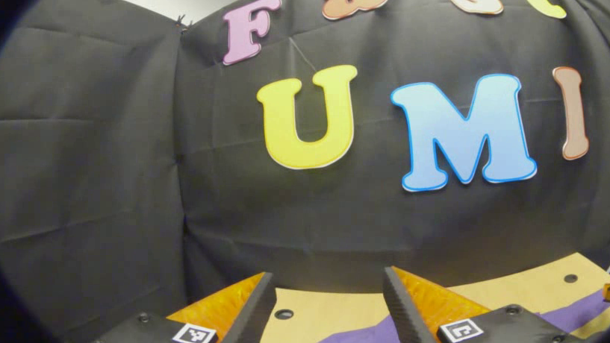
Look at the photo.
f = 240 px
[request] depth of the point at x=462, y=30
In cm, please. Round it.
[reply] 54 cm
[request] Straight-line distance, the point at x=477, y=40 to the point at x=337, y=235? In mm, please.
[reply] 884 mm
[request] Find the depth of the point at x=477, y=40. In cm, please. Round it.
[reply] 51 cm
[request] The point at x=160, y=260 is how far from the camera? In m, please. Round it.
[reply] 0.88 m
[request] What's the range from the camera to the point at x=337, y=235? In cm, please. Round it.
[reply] 74 cm
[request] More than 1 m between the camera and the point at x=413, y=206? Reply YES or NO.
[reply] NO
